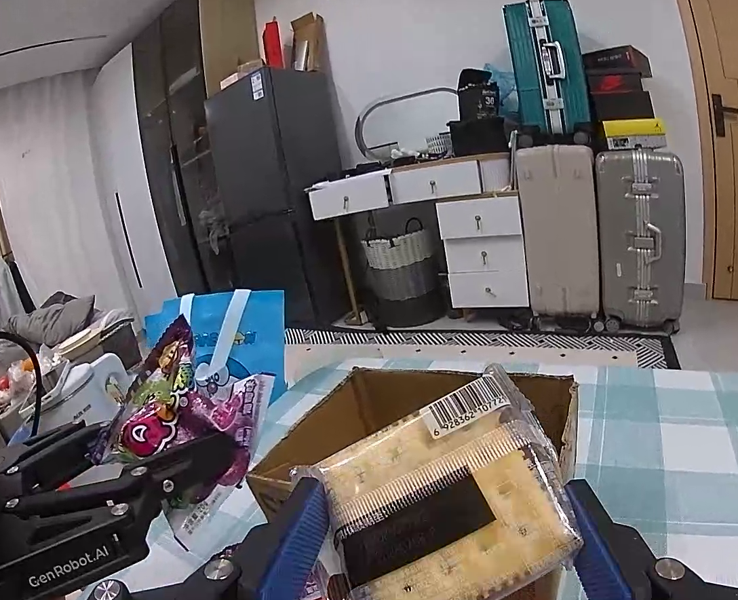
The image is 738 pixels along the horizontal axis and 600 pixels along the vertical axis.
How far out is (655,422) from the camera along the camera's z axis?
336 millimetres

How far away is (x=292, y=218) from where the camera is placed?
2097mm

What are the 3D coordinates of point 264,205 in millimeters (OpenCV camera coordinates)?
(-566, -520, 2165)

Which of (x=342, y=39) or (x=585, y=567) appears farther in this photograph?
(x=342, y=39)

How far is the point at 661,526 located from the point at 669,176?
145.3cm

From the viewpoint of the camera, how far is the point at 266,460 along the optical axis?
0.866 feet

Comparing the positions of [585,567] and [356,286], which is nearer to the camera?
[585,567]

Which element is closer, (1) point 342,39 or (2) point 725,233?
(2) point 725,233

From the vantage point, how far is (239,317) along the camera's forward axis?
1.976 ft

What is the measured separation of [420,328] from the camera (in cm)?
196.3

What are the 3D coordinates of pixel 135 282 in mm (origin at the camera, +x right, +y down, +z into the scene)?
(-2025, -250, 3204)

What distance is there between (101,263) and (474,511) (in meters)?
3.870

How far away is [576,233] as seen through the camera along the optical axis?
1479 mm

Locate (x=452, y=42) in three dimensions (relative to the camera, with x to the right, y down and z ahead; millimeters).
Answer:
(352, -1376, 1860)

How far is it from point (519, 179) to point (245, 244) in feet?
4.989

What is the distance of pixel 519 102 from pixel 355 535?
5.728ft

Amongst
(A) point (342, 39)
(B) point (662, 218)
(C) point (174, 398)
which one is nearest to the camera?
(C) point (174, 398)

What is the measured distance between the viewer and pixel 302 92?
2.102m

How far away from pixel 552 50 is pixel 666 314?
3.789 ft

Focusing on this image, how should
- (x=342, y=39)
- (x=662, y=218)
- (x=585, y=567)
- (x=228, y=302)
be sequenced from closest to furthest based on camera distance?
(x=585, y=567) < (x=228, y=302) < (x=662, y=218) < (x=342, y=39)

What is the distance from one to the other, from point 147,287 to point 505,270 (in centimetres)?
283.6

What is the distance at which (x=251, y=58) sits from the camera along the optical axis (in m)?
2.323

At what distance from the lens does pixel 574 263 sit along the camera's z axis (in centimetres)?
152.0
